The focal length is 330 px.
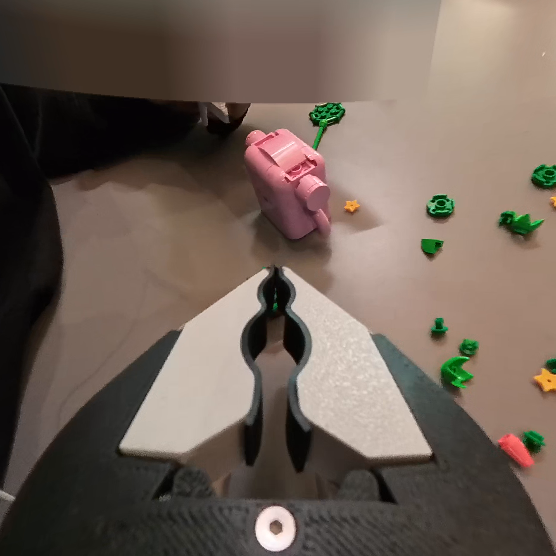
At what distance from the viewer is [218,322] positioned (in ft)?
0.322

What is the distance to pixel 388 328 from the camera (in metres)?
0.174

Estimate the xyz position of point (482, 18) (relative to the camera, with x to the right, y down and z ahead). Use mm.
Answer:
(188, -236, 321)

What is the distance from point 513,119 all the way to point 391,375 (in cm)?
24.9

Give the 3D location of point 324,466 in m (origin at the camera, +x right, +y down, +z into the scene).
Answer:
(0.010, 0.041, 0.070)

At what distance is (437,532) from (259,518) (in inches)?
1.05

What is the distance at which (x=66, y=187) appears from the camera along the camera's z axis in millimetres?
323

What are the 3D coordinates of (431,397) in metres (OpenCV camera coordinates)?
(0.035, 0.027, 0.074)

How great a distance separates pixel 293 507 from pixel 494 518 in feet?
0.109

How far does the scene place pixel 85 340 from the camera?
21.4 cm

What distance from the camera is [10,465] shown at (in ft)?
0.579

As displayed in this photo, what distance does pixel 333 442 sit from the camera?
2.56 inches

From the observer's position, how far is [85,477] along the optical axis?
0.189 feet

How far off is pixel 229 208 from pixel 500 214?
0.581ft

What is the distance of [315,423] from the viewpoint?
2.67 inches

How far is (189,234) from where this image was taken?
249 mm
